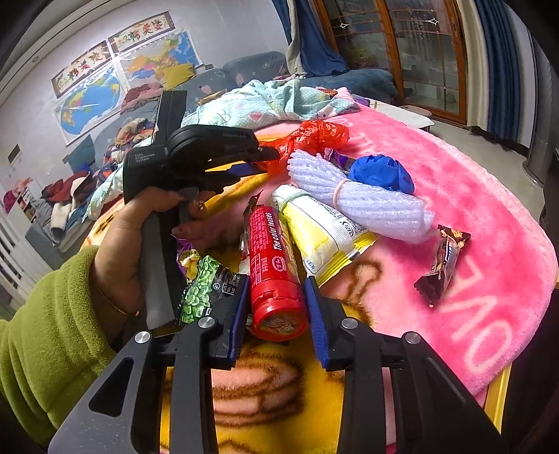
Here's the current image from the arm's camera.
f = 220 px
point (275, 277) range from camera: 4.2 inches
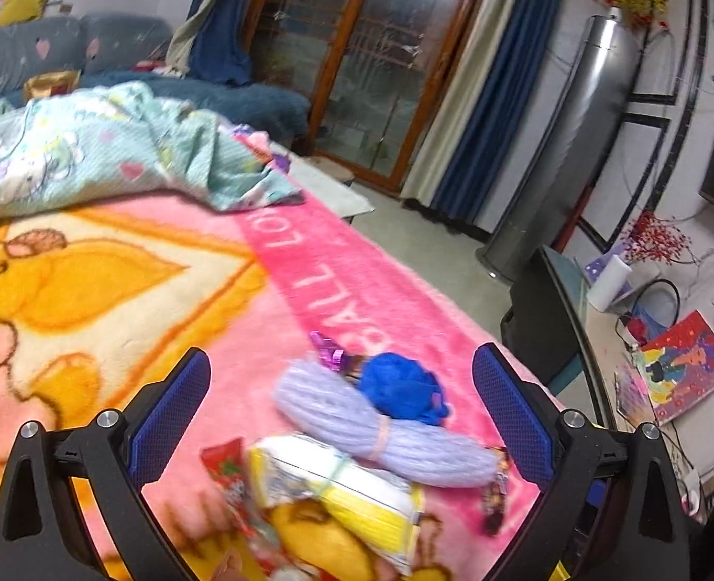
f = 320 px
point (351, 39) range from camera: 74.1 inches
